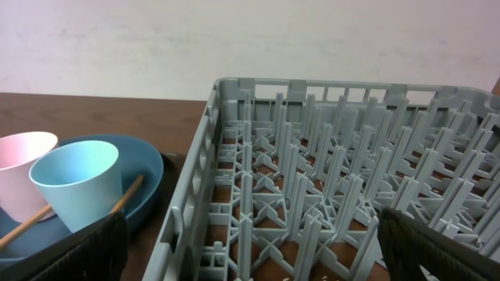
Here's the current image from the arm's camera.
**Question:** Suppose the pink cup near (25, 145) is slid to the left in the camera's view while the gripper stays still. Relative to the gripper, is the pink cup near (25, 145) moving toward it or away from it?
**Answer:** away from it

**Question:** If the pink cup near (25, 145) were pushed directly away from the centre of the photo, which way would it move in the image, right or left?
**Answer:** left

